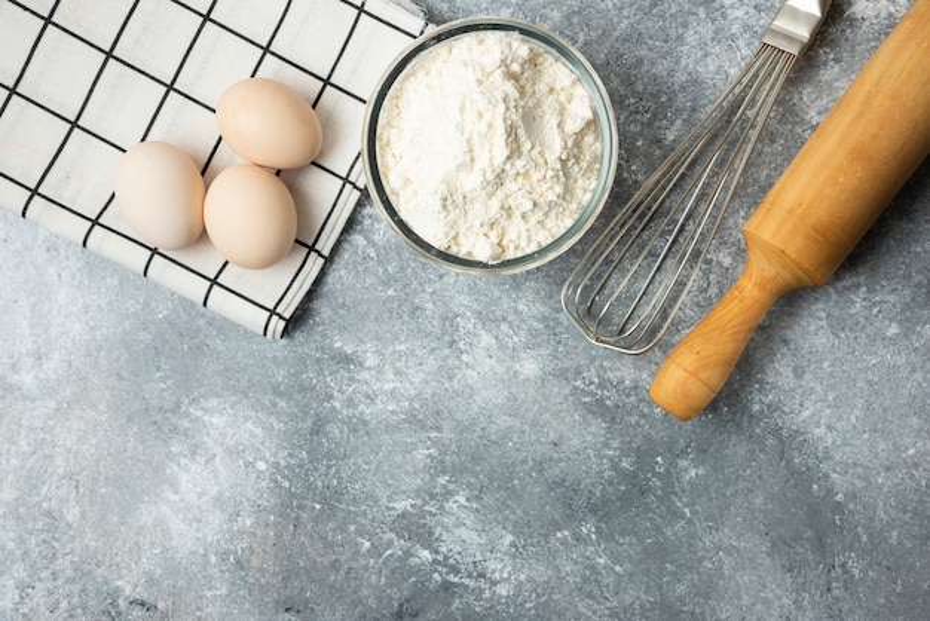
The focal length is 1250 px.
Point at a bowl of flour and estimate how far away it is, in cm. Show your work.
Location: (490, 146)
Opposite edges: (473, 18), (505, 271)
Size in the image = √((505 - 473)² + (271 - 18)²) = 255 px
Real size ≈ 12.7 cm
Distance = focal length × real size / size in the image = 1250 × 12.7 / 255 = 62.3 cm
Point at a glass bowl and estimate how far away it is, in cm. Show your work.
Location: (600, 125)
Opposite edges: (372, 196), (606, 95)
Size in the image = √((606 - 372)² + (196 - 95)²) = 255 px
Real size ≈ 12.9 cm
Distance = focal length × real size / size in the image = 1250 × 12.9 / 255 = 63.2 cm
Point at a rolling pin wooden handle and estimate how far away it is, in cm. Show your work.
Location: (722, 336)
Opposite edges: (666, 410), (780, 257)
Size in the image = √((780 - 666)² + (410 - 257)²) = 191 px
Real size ≈ 9.8 cm
Distance = focal length × real size / size in the image = 1250 × 9.8 / 191 = 64.1 cm
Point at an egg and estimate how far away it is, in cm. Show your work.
Location: (161, 195)
Opposite edges: (138, 144), (181, 247)
Size in the image = √((181 - 138)² + (247 - 144)²) = 112 px
Real size ≈ 5.7 cm
Distance = focal length × real size / size in the image = 1250 × 5.7 / 112 = 63.6 cm
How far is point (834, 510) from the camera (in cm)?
68.8
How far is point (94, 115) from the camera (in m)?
0.67
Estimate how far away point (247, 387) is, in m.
0.70
